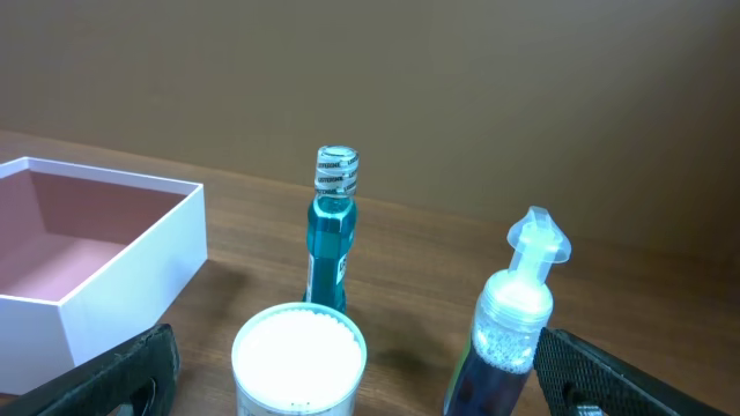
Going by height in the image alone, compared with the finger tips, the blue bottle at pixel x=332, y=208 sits higher.
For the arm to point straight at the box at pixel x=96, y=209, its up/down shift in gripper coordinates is 9.8 centimetres down.
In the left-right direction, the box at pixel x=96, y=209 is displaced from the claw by 29.2 centimetres to the left.
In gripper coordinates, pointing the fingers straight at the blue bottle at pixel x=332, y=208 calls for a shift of 2.6 centimetres to the left and 4.4 centimetres down.
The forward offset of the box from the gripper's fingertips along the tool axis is 28.9 centimetres.
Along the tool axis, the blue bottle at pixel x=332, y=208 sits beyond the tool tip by 17.7 centimetres.
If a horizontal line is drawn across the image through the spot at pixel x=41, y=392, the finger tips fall above it.
